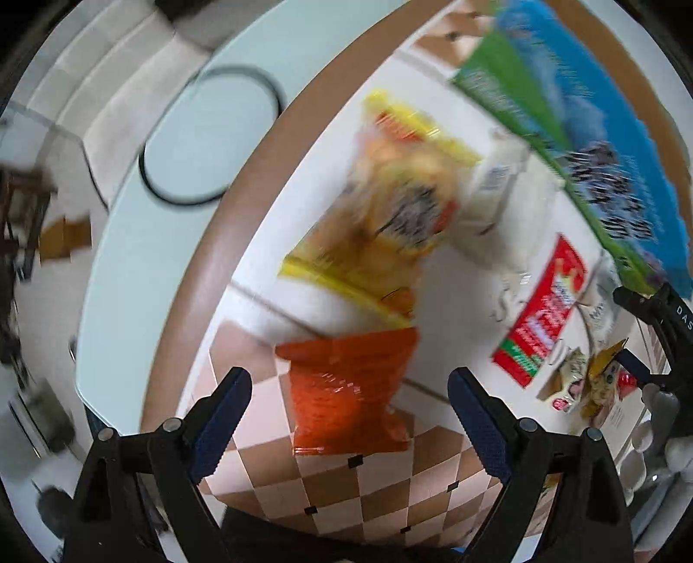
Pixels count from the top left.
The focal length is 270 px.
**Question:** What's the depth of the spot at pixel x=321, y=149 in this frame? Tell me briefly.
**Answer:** The spot at pixel x=321, y=149 is at a depth of 16.0cm.

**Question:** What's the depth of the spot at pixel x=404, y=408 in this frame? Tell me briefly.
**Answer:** The spot at pixel x=404, y=408 is at a depth of 19.4cm.

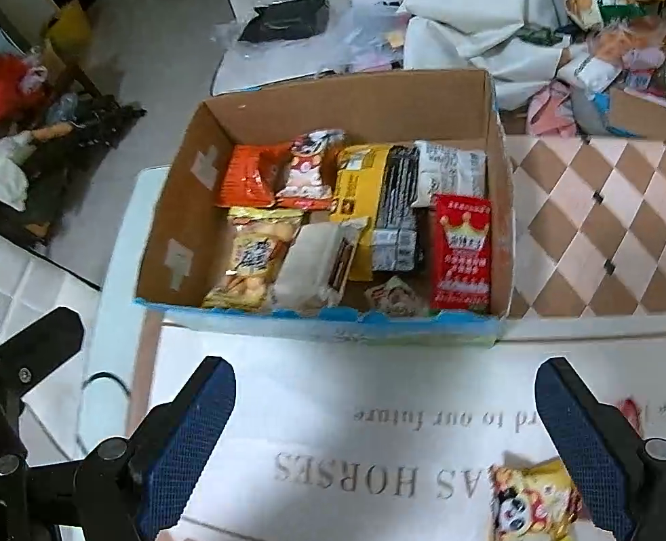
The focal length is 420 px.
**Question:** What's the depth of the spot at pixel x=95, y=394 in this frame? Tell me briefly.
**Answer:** The spot at pixel x=95, y=394 is at a depth of 53.4cm.

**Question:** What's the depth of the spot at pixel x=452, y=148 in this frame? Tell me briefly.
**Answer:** The spot at pixel x=452, y=148 is at a depth of 46.4cm.

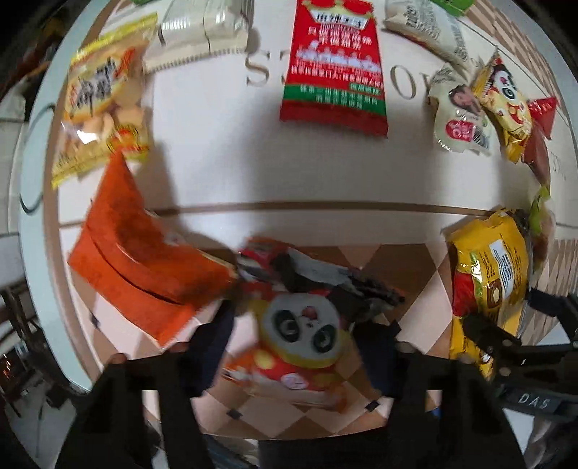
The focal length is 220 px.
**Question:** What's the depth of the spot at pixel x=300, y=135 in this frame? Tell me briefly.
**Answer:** The spot at pixel x=300, y=135 is at a depth of 17.8cm.

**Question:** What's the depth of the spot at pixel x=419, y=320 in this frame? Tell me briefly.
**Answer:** The spot at pixel x=419, y=320 is at a depth of 20.4cm.

